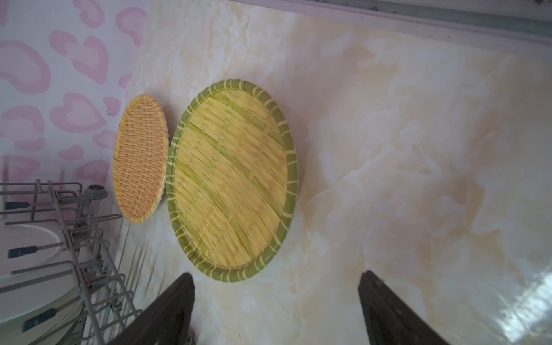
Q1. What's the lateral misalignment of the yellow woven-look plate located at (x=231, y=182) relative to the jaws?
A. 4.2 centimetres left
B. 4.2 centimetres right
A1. A. 4.2 centimetres left

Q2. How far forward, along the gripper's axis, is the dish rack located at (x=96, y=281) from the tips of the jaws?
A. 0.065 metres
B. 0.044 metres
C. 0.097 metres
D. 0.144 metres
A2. C. 0.097 metres

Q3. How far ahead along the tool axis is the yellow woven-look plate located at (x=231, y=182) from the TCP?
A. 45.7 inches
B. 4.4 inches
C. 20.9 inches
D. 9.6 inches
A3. B. 4.4 inches

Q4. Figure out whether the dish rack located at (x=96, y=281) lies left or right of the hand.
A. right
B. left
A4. B. left

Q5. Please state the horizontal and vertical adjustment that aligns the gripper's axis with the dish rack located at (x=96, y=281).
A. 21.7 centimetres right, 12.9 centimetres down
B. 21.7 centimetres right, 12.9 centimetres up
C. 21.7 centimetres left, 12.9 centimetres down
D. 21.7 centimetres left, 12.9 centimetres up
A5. C. 21.7 centimetres left, 12.9 centimetres down

